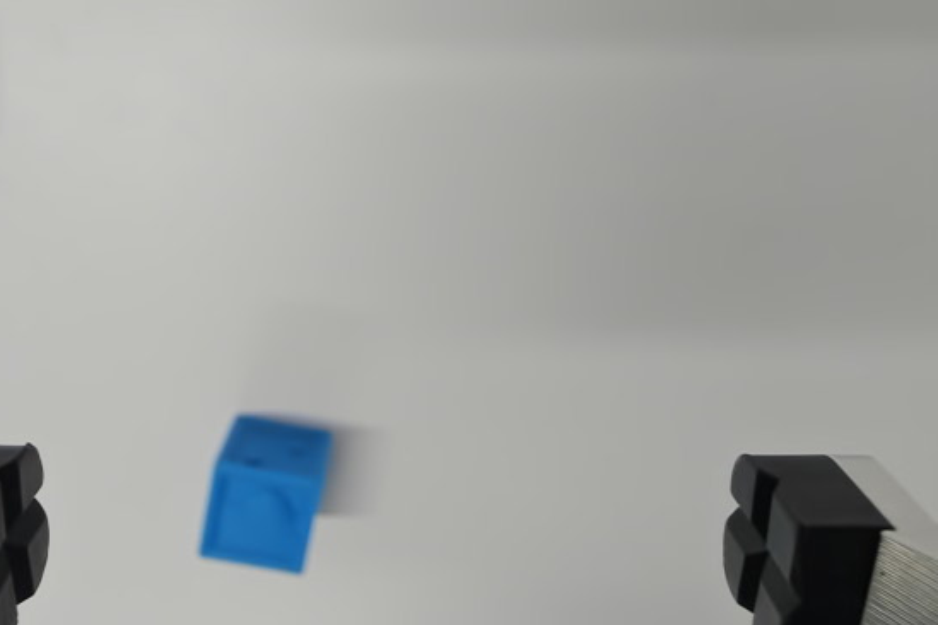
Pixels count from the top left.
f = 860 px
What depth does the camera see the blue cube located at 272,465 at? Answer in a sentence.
From where the picture was taken, the blue cube located at 272,465 is about 43.3 cm away.
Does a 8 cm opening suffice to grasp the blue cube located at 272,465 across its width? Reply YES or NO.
YES
